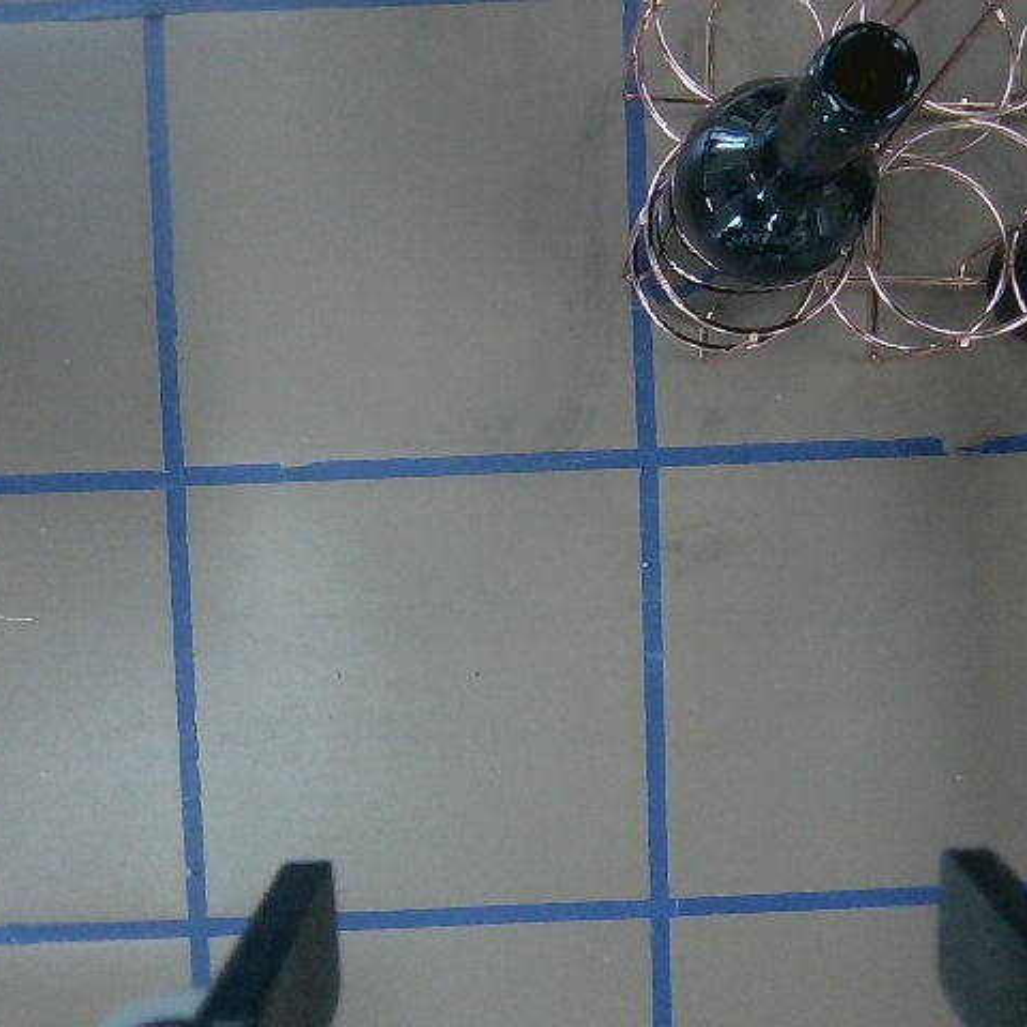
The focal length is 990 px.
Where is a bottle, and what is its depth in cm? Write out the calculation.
Position in the image: (773, 180)
Endpoints: (701, 118), (873, 187)
Span in the image = √((873 − 701)² + (187 − 118)²) = 185 px
Actual span ≈ 6.4 cm
Distance from the camera = focal length × actual span / span in the image = 990 × 6.4 / 185 = 34.2 cm
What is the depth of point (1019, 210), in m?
0.506
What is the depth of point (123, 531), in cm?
51.0
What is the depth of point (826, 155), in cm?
28.6
